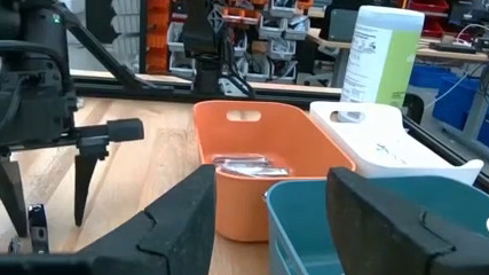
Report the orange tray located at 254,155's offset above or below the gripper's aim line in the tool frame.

18.7 cm down

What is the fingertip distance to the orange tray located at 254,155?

43.0 cm

